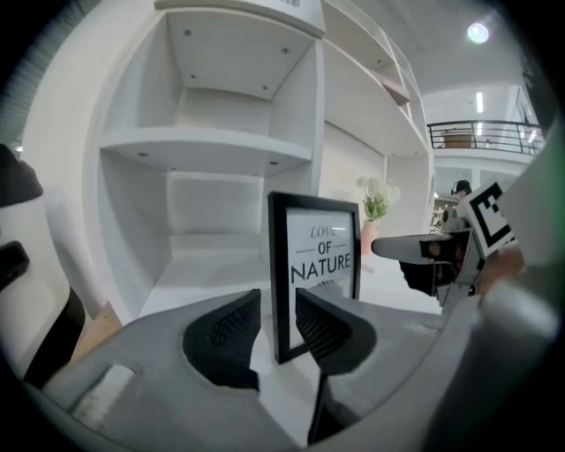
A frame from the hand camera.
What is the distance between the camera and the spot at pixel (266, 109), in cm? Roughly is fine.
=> 32 centimetres.
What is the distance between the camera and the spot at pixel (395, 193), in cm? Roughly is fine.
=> 34 centimetres.
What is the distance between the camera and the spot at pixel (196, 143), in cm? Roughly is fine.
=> 12 centimetres.
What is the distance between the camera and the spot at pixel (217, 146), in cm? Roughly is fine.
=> 13 centimetres.
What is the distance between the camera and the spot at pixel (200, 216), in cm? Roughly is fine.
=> 33 centimetres.
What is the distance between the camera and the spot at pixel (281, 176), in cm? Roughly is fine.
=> 25 centimetres.
